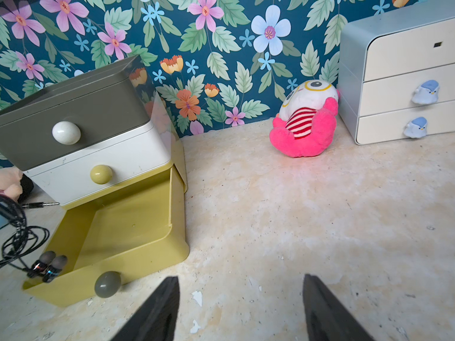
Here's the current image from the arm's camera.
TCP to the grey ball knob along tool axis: 0.101 m
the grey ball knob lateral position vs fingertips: 0.161 m left
